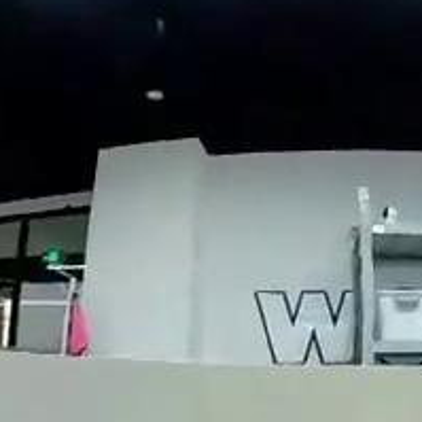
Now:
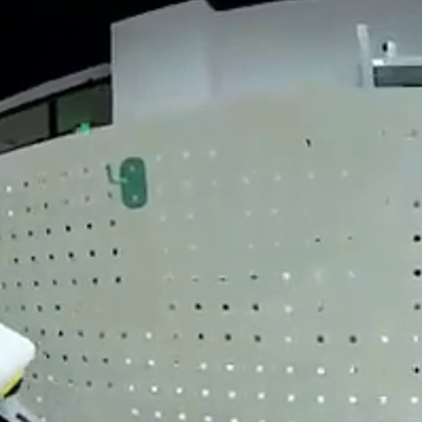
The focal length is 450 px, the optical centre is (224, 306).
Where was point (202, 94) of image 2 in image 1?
[185, 242]
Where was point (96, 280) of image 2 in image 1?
out of view
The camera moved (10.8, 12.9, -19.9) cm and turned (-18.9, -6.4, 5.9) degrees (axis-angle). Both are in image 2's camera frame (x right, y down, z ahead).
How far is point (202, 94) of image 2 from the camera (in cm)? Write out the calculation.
Match in image 1: (185, 242)
Lens distortion: too large to triangulate
Depth by eye: about 265.3 cm
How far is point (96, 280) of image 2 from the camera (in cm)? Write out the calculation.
Match in image 1: out of view, so can't triangulate
Depth by eye: about 40.9 cm
